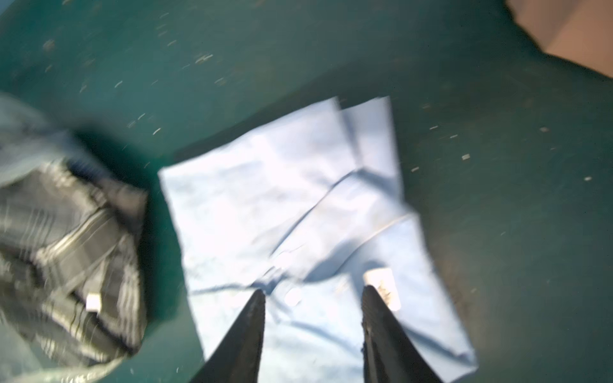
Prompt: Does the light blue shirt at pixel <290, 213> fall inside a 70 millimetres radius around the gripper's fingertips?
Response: No

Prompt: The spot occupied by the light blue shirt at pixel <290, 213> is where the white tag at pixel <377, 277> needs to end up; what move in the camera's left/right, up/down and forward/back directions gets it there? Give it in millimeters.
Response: left 67, then up 43, then forward 17

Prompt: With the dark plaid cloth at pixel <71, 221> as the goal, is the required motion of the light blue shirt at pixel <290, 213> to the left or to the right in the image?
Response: left

